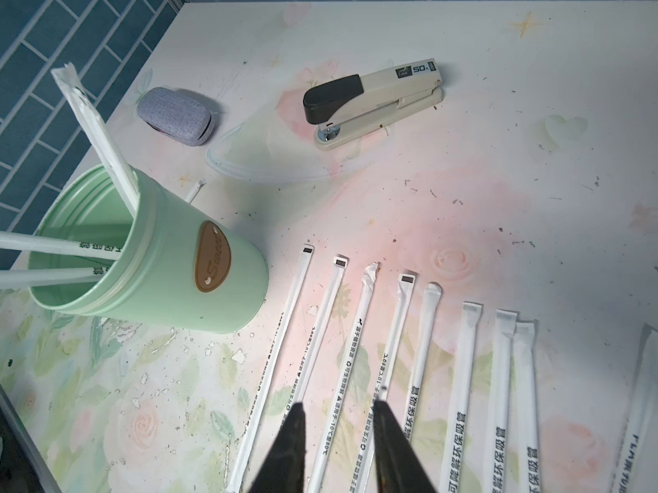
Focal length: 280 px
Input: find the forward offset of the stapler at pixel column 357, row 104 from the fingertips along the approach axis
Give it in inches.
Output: Approximately 10.9 in.
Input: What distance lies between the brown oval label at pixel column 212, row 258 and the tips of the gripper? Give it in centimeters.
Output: Around 18.1 cm, I'd say.
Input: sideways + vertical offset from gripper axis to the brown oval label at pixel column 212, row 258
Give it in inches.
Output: Go 4.0 in to the left and 0.9 in down.
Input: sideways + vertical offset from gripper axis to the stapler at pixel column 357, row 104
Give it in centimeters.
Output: In the gripper's frame, pointing the fingers straight at the stapler at pixel column 357, row 104 calls for a shift of 2.5 cm to the right and 8.7 cm up.
